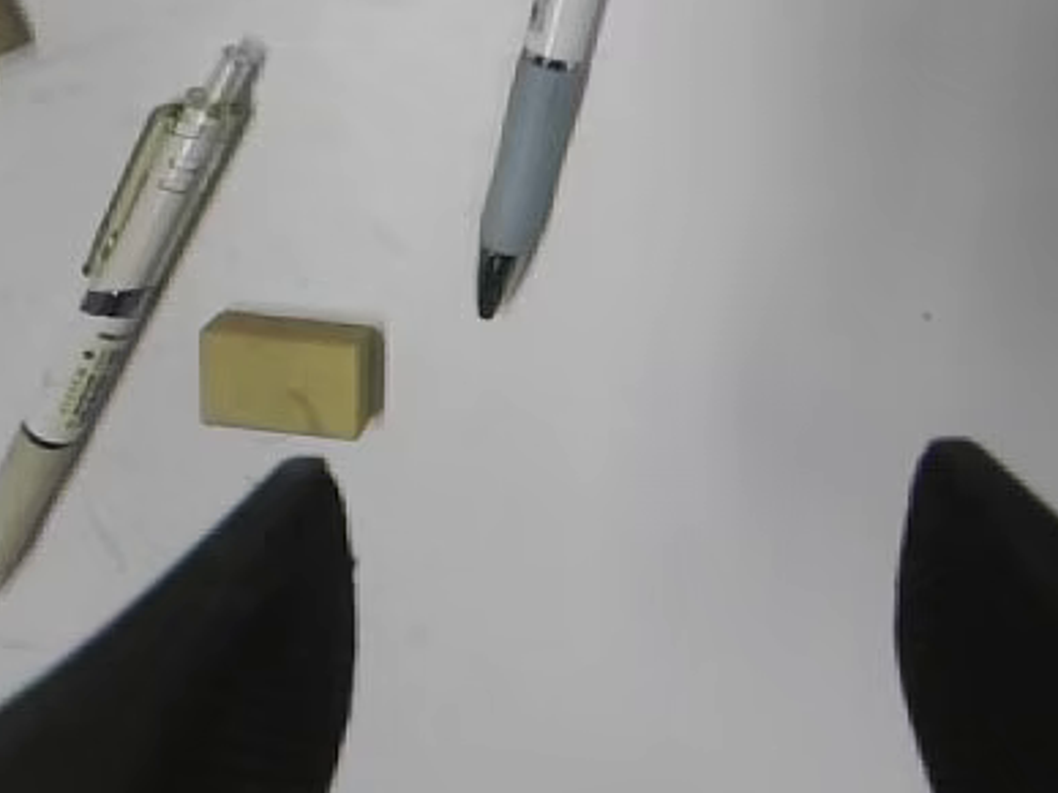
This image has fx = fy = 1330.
Any idea how wide the lone eraser at (293, 369) is?
24 mm

How long is the lone eraser at (293, 369) physically?
A. 36 mm B. 22 mm C. 13 mm
A

What is the distance between the camera and the lone eraser at (293, 369)?
A. 524 mm B. 265 mm
B

